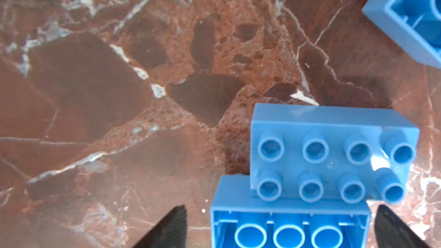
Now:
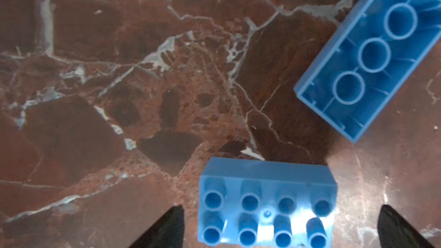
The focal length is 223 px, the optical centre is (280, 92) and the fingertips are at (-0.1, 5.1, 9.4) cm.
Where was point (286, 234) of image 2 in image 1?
[358, 185]
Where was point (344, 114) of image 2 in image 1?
[432, 39]
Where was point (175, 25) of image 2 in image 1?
out of view
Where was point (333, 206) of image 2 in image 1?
[413, 152]
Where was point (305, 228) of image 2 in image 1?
[375, 179]
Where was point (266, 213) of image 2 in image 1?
[330, 163]
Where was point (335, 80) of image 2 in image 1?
out of view
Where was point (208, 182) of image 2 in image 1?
[263, 128]
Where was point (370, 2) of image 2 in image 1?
out of view
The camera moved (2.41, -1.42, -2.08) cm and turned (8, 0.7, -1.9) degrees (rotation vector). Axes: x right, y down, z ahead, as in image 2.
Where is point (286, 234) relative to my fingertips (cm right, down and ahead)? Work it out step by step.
In image 1: (358, 185)
Lens distortion: small
With the camera's turn undone = (358, 185) rotated by (-8, -0.7, 1.9) degrees = (357, 226)
Parallax in x = 357 - 286 = 71 px
Pixels from centre = 357 - 280 = 77 px
Depth = (focal length * move right - pixels from centre * move ahead) / parallax = (223 * 2.41 - 77 * (-2.08)) / 71 = (537.43 - (-160.16)) / 71 = 697.59 / 71 = 9.8 cm
Right of the camera ≈ 0.3 cm
Down from the camera ≈ 5.8 cm
Offset = (right, down, depth) - fingertips = (0.3, 5.8, 9.8) - (-0.1, 5.1, 9.4) = (0.4, 0.7, 0.4) cm
Is that point where the fingertips would close? yes
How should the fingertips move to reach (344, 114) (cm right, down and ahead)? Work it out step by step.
In image 1: (432, 39)
Lens distortion: small
With the camera's turn undone = (432, 39) rotated by (-8, -0.7, 1.9) degrees = (426, 76)
Parallax in x = 426 - 344 = 82 px
Pixels from centre = 426 - 280 = 146 px
Depth = (focal length * move right - pixels from centre * move ahead) / parallax = (223 * 2.41 - 146 * (-2.08)) / 82 = (537.43 - (-303.68)) / 82 = 841.11 / 82 = 10.3 cm
Right of the camera = (x - centre x) * depth / focal length = (344 - 280) * 10.3 / 223 = 3.0 cm
Down from the camera = (y - centre y) * depth / focal length = (114 - 92) * 10.3 / 223 = 1.0 cm
Offset = (right, down, depth) - fingertips = (3.0, 1.0, 10.3) - (-0.1, 5.1, 9.4) = (3.1, -4.1, 0.9) cm
Is that point where the fingertips would close? no
